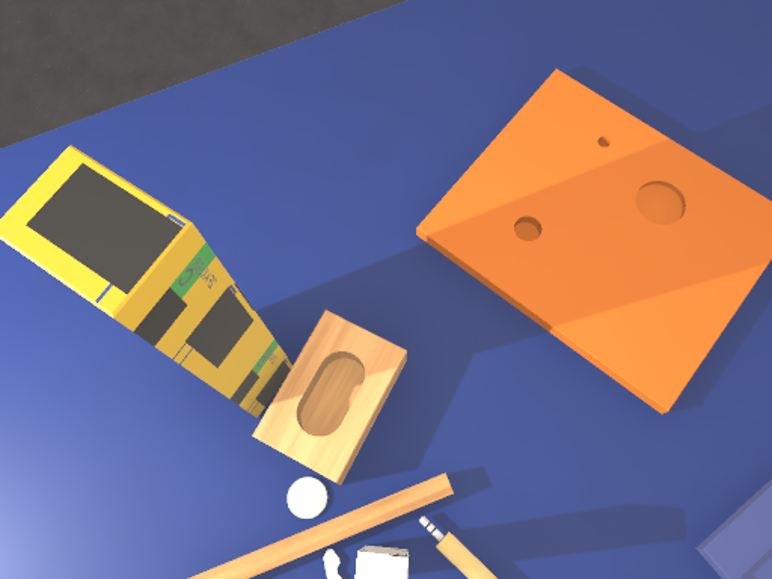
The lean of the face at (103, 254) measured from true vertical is 90°.
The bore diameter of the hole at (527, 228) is 0.015 m.
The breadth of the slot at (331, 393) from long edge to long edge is 0.023 m.
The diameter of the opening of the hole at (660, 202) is 0.028 m.
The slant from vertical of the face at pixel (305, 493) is 90°.
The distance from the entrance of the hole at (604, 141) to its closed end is 0.007 m.
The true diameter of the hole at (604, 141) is 0.007 m.
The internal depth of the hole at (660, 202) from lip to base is 0.004 m.
